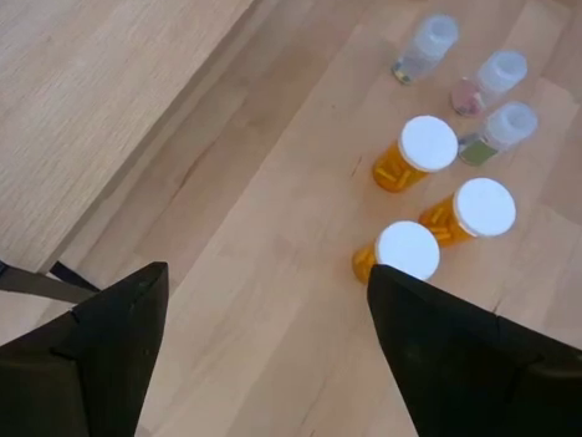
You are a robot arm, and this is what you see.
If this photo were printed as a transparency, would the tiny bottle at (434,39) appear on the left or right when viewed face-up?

right

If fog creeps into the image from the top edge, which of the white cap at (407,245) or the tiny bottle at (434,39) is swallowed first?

the tiny bottle

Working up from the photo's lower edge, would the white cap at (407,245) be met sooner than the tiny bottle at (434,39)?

yes

